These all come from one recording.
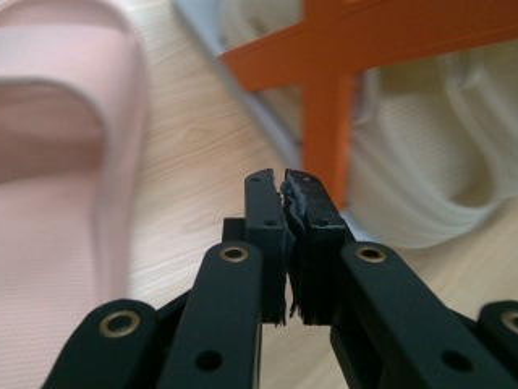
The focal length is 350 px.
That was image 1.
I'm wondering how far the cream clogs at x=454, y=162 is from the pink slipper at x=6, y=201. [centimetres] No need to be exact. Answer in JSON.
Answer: {"result_cm": 27}
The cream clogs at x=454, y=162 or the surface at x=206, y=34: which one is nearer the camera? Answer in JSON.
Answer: {"result": "cream clogs at x=454, y=162"}
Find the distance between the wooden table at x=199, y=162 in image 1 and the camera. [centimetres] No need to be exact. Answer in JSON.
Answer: {"result_cm": 23}
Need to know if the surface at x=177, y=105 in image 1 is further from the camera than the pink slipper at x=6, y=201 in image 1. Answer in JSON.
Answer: {"result": true}
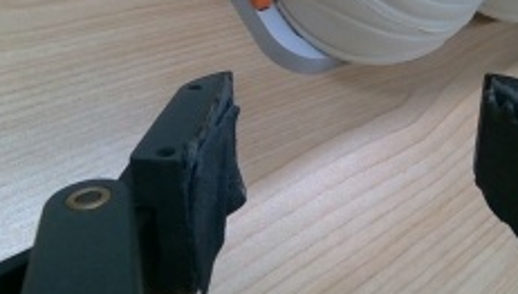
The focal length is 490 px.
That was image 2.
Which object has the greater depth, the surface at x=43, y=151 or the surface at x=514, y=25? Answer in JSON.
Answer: {"result": "surface at x=514, y=25"}
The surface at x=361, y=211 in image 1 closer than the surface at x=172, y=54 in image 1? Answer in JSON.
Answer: {"result": true}
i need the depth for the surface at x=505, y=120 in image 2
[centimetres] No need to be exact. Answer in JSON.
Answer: {"result_cm": 9}
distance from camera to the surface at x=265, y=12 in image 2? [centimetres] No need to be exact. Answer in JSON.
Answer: {"result_cm": 20}
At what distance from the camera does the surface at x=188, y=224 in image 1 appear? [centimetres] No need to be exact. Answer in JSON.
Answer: {"result_cm": 21}
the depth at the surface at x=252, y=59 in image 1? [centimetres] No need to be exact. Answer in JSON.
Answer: {"result_cm": 23}
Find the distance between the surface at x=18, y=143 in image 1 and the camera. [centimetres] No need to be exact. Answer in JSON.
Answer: {"result_cm": 20}
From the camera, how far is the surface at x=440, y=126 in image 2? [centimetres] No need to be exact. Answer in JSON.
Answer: {"result_cm": 23}
